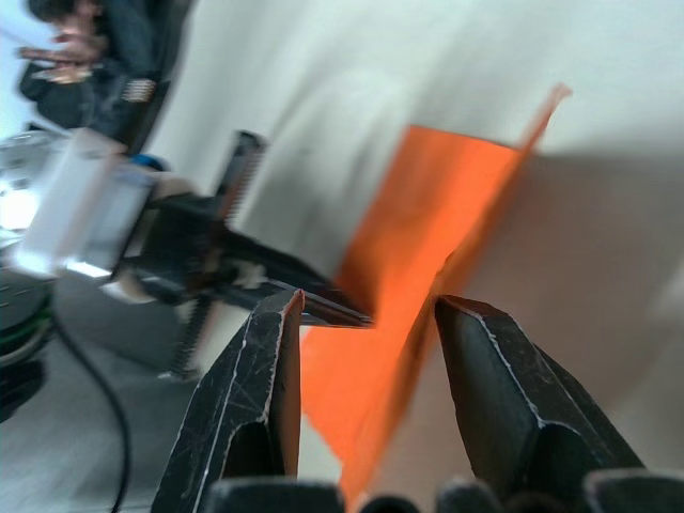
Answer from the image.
Query: I'd like the distance from the camera to the surface at column 237, row 284. Give it in centimetres.
Result: 18.2 centimeters
Query: Distance of the surface at column 37, row 403 from the lens? Give it in centimetres.
Result: 28.1 centimeters
Query: Let me check the distance from the surface at column 158, row 248 to the surface at column 74, row 136. Give it in centimetres.
Result: 5.2 centimeters
Query: Let me know the depth of the surface at column 283, row 264. Give it in centimetres.
Result: 18.7 centimeters
Query: Which sits in front relative to the camera, the surface at column 158, row 248 or the surface at column 74, row 136?
Result: the surface at column 74, row 136
Query: Estimate the true distance between the surface at column 252, row 249 and the surface at column 283, row 264. Give it in centimetres.
Result: 1.6 centimeters
